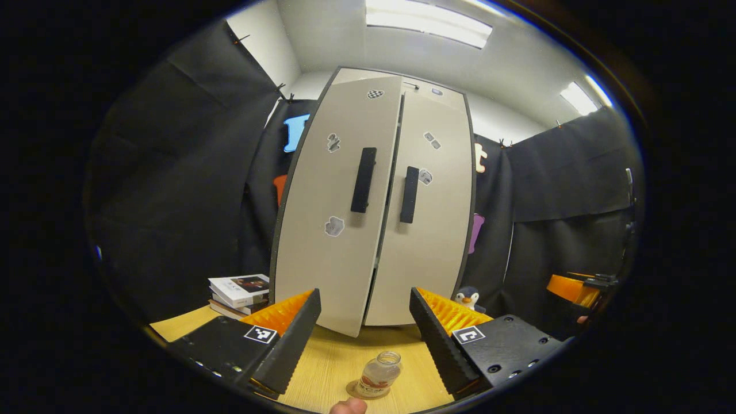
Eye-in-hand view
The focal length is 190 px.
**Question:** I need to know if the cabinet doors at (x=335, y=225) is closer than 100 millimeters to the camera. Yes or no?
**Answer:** no

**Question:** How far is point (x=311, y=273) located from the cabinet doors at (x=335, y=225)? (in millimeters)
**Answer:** 119 millimeters

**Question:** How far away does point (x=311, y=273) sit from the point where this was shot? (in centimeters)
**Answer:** 32.9 centimeters

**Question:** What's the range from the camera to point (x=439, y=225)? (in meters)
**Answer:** 0.347 meters

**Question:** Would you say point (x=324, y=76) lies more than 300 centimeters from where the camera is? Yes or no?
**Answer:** no

